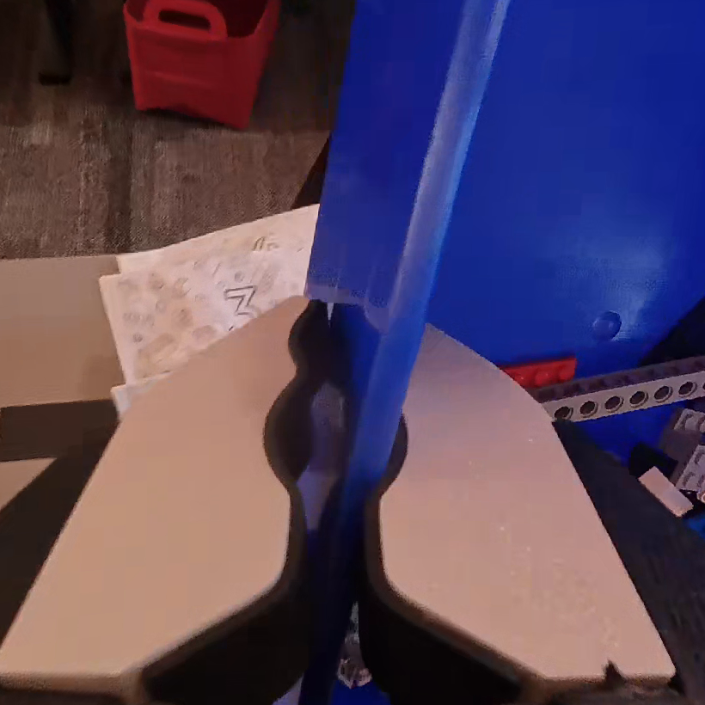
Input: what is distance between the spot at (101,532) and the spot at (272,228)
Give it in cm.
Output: About 59 centimeters.
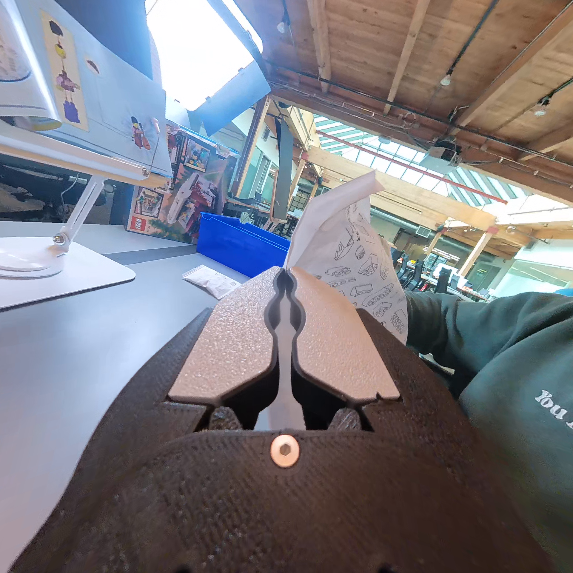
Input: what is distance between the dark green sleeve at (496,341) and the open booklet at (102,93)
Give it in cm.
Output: About 64 centimeters.
